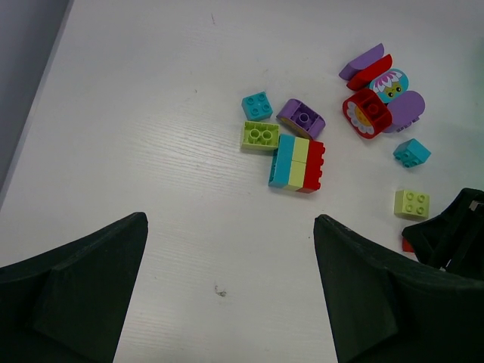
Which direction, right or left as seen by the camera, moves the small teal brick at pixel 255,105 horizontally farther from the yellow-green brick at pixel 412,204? Left.
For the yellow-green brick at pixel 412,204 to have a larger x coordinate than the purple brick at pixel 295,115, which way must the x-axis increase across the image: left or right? Right.
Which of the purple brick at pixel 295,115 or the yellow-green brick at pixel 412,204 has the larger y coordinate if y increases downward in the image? The yellow-green brick.
